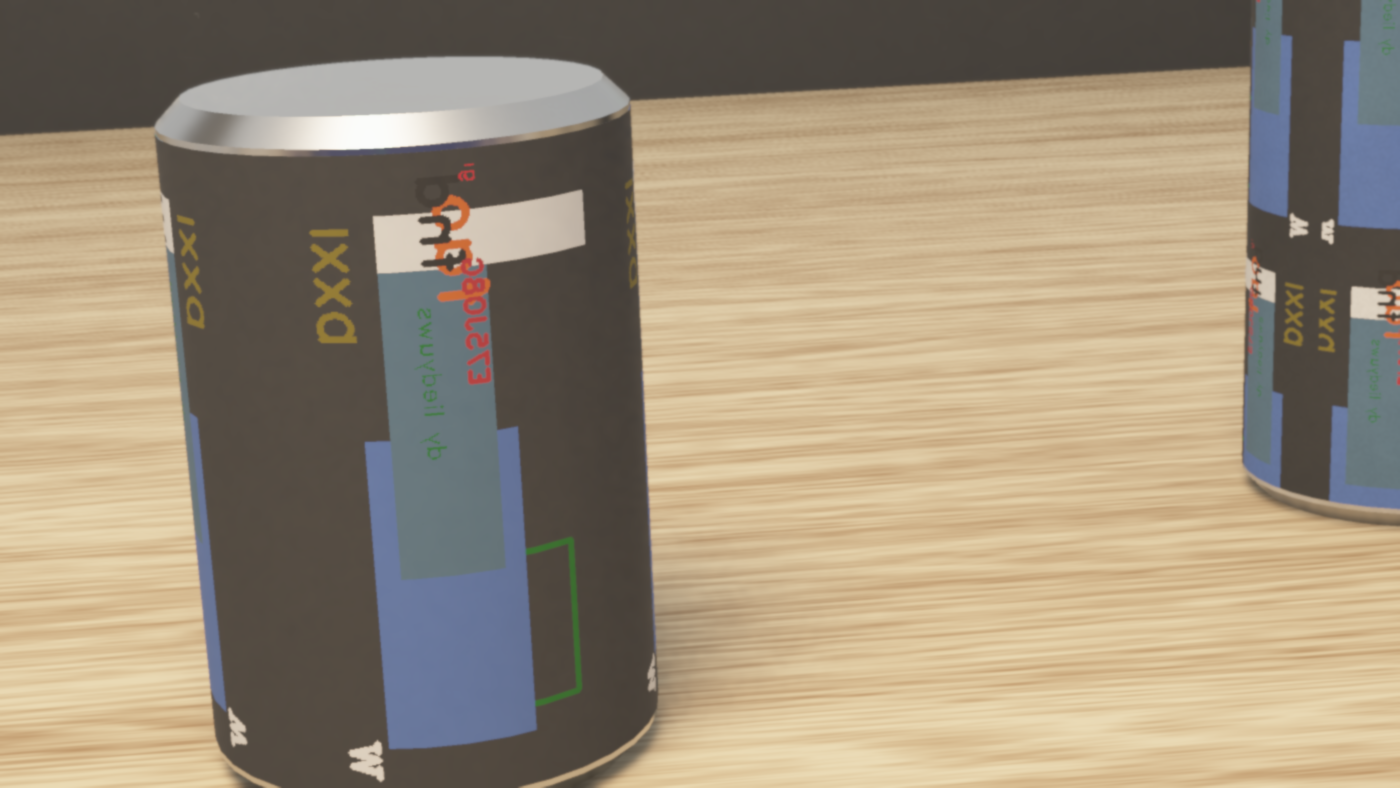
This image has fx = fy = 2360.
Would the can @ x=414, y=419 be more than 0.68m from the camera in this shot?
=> No
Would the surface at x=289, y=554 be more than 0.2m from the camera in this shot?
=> Yes
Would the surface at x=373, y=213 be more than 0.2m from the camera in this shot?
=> Yes
